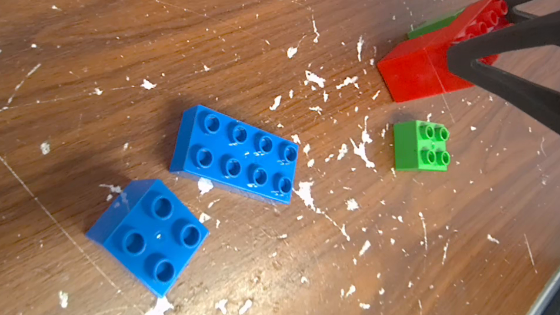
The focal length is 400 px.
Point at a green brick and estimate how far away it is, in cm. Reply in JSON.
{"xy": [419, 138], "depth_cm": 27.5}
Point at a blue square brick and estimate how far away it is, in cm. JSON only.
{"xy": [149, 229], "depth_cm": 15.3}
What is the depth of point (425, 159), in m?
0.271
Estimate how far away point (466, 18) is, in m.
0.261
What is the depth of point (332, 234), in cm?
25.0
